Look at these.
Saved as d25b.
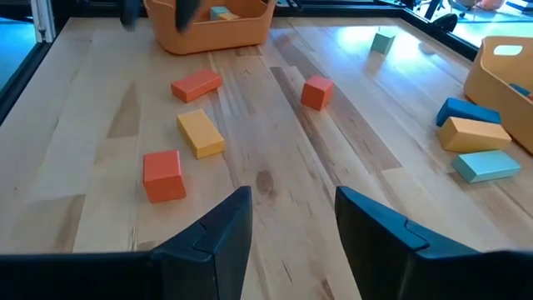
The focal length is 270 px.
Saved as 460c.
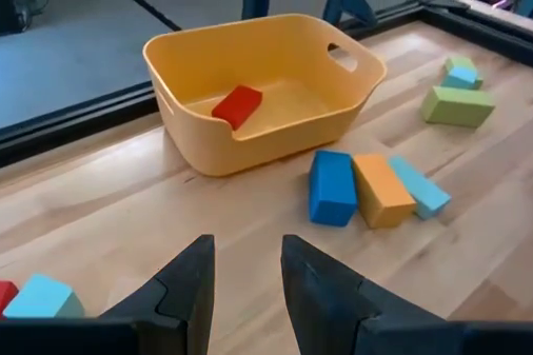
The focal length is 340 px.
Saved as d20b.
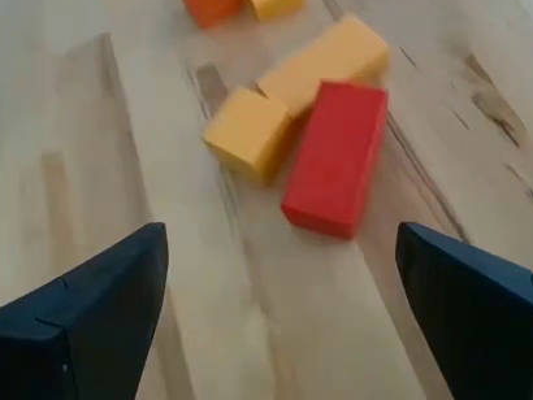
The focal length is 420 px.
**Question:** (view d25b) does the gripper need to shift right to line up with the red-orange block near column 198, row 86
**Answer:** no

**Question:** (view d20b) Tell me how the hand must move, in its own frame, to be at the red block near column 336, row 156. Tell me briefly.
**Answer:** 0.025 metres right, 0.000 metres up and 0.065 metres forward.

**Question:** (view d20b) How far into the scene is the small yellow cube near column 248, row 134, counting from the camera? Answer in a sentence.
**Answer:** That's 0.184 metres.

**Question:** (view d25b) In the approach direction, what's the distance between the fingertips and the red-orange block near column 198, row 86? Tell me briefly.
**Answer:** 0.249 metres or so.

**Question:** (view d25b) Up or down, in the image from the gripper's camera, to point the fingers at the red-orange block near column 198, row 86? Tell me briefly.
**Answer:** Up.

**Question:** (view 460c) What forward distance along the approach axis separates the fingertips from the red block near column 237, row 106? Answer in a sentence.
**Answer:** I'd say 0.280 metres.

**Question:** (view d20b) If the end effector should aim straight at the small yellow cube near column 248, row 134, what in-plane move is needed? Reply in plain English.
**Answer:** 0.010 metres left and 0.004 metres up in the end effector's frame.

